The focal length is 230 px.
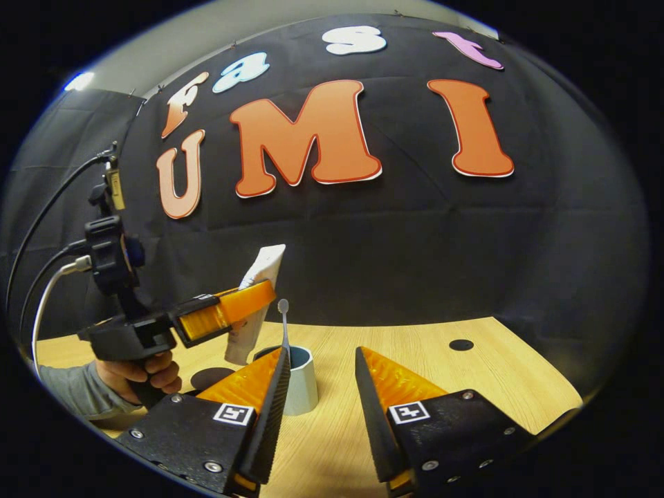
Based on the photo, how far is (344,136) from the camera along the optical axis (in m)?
0.420

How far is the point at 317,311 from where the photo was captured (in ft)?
1.799

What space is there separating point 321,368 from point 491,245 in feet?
1.456

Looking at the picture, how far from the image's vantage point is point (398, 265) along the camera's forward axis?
468mm

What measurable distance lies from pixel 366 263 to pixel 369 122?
0.352 meters

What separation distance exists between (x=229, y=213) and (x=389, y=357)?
54.3cm

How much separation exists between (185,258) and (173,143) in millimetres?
472

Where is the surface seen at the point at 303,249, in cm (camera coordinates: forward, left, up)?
(51.8, 6.7, -0.1)

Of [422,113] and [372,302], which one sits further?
[372,302]

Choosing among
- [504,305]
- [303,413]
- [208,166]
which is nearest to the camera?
[303,413]

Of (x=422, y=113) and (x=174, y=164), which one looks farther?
(x=174, y=164)

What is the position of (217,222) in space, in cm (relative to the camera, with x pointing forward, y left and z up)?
(56.8, 32.2, 8.8)

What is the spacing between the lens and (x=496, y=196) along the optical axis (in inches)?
14.46

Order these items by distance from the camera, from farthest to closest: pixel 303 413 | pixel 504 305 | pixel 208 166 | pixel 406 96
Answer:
pixel 208 166
pixel 504 305
pixel 406 96
pixel 303 413

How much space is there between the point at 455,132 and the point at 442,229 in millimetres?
247

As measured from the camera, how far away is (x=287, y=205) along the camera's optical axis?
502mm

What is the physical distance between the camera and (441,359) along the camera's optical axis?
1.011 ft

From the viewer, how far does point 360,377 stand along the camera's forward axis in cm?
11.5

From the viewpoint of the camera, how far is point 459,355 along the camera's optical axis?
302mm

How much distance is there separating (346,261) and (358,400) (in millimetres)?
329

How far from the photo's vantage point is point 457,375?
0.249 meters

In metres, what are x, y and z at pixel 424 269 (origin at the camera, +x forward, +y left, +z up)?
(0.455, -0.201, -0.049)

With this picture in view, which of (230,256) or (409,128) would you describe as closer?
(409,128)
